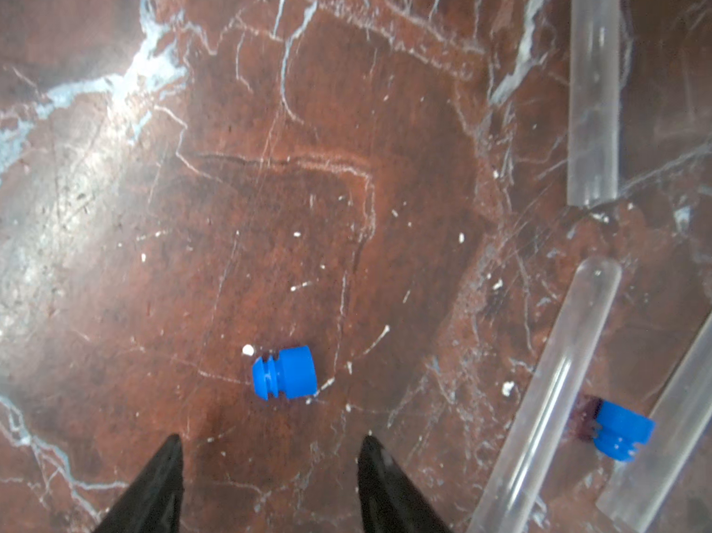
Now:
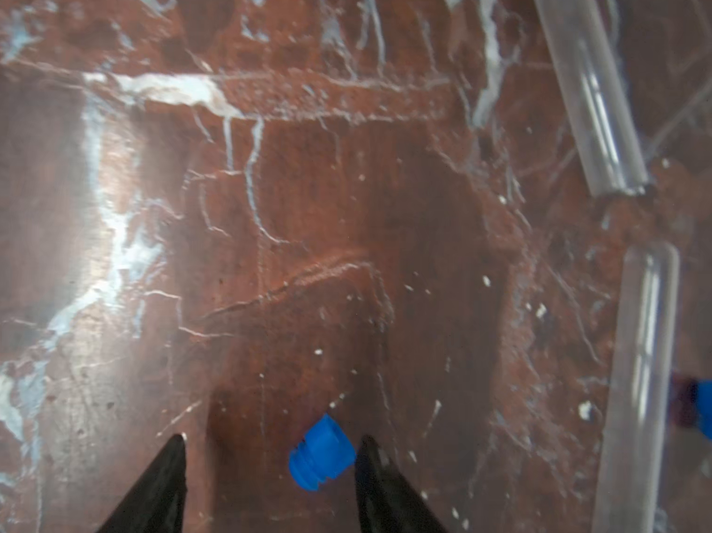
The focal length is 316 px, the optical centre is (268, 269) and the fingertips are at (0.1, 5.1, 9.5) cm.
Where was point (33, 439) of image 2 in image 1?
out of view
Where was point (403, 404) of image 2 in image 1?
[356, 316]
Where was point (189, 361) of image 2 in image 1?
[174, 188]
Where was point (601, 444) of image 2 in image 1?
[511, 424]
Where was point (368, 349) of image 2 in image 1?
[342, 252]
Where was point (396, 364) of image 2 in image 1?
[362, 277]
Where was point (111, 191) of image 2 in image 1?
out of view
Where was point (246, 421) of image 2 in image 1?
[208, 269]
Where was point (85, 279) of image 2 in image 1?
[101, 66]
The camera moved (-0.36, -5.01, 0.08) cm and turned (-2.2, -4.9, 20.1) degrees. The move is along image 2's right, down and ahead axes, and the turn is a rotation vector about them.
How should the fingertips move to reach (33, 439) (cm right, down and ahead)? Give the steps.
Same point in image 1: out of view, so can't triangulate
Depth by eye ~ 10.8 cm
Right of the camera ~ -8.0 cm
Down from the camera ~ 5.4 cm
Offset = (right, down, depth) - fingertips = (-8.0, 5.4, 10.8) - (0.1, 5.1, 9.5) = (-8.1, 0.3, 1.3) cm
Between the fingers? no
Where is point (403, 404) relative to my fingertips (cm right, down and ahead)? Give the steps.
Same point in image 1: (356, 316)
Lens distortion: small
Without the rotation = (356, 316) rotated by (2.2, 4.9, -20.1) degrees = (394, 266)
Shift in y = 266 - 404 = -138 px
Pixels from centre = 266 - 269 = -3 px
Depth = (focal length * move down - pixels from centre * move ahead) / shift = (316 * (-5.01) - (-3) * 0.08) / (-138) = (-1583.16 - (-0.24)) / (-138) = -1582.92 / (-138) = 11.5 cm
Right of the camera ~ 4.9 cm
Down from the camera ~ 4.6 cm
Offset = (right, down, depth) - fingertips = (4.9, 4.6, 11.5) - (0.1, 5.1, 9.5) = (4.8, -0.5, 2.0) cm
Between the fingers? no
